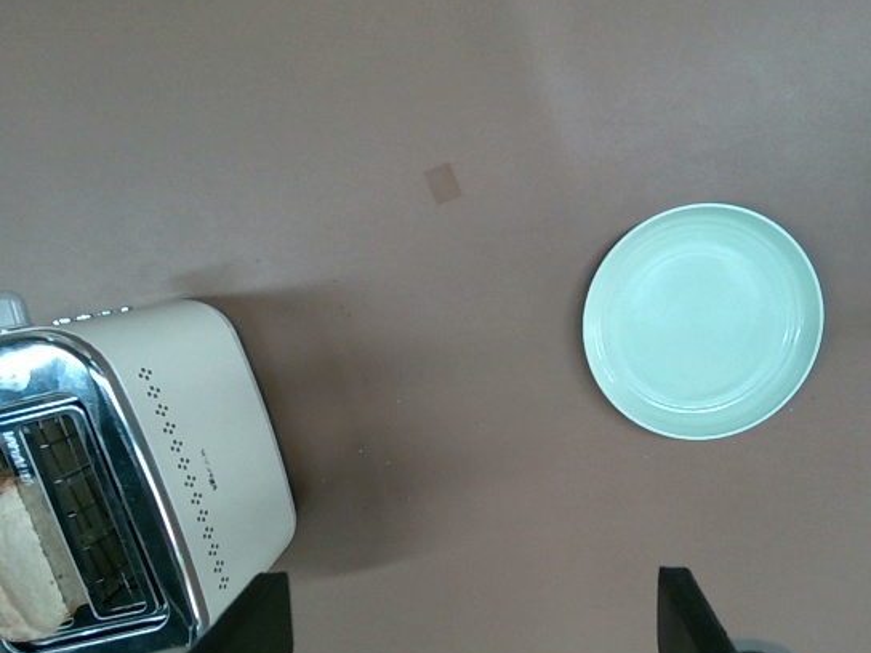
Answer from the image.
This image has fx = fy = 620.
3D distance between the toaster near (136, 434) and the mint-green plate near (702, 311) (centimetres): 43.0
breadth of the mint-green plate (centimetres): 19.9
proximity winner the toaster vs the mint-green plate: toaster
